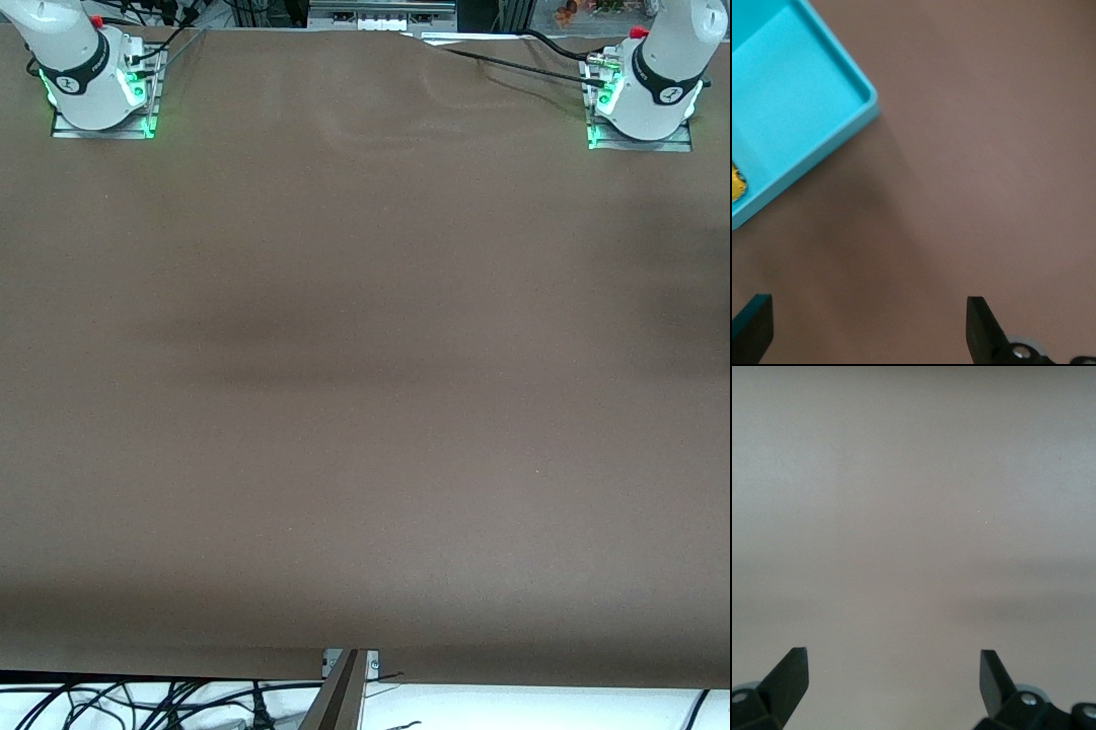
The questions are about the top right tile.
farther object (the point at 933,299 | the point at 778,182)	the point at 933,299
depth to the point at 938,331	49.4 cm
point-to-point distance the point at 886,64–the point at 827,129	13.1 cm
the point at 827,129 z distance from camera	48.8 cm
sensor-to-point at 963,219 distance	48.6 cm
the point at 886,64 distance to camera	48.3 cm
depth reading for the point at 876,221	49.2 cm
